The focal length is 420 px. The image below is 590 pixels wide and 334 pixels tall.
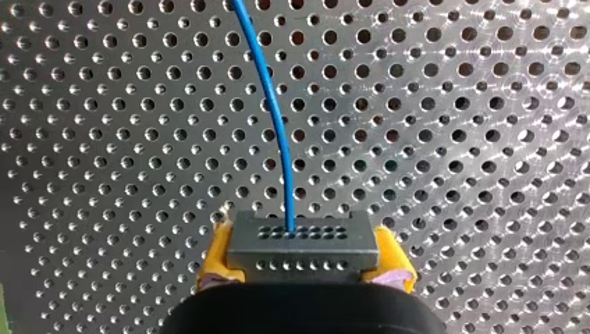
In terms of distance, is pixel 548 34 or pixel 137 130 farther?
pixel 137 130

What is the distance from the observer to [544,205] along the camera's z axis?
0.270m

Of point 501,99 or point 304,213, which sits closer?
point 501,99

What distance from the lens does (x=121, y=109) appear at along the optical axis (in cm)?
28.5

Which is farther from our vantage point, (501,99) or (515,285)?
(515,285)

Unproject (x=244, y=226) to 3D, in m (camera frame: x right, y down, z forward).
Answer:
(-0.016, 0.015, 0.130)

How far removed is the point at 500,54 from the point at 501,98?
25mm

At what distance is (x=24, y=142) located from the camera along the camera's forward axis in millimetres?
298

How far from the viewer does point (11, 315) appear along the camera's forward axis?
0.348 meters

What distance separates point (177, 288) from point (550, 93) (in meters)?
0.286

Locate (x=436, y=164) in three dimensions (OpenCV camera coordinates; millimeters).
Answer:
(90, -9, 270)

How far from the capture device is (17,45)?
27.6cm

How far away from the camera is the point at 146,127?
0.932ft

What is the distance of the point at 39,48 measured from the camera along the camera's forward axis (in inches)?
10.85

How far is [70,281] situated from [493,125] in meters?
0.329

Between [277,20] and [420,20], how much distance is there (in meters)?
0.085

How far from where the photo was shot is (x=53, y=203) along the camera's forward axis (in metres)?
0.311

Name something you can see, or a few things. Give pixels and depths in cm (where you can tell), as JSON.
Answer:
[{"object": "grey connector", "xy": [302, 242], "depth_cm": 12.3}, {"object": "blue cable", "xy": [277, 118]}]
